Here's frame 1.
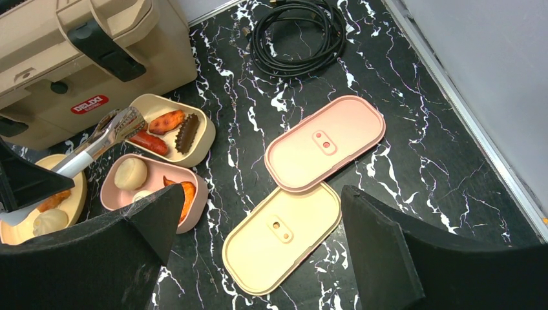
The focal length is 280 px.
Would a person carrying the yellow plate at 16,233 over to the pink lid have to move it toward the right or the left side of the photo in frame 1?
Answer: Right.
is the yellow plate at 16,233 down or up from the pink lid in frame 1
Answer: Down.
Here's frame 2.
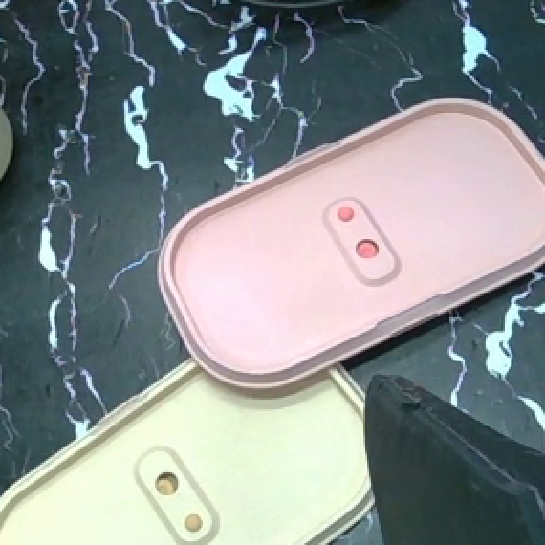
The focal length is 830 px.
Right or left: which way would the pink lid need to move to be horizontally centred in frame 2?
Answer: Left.
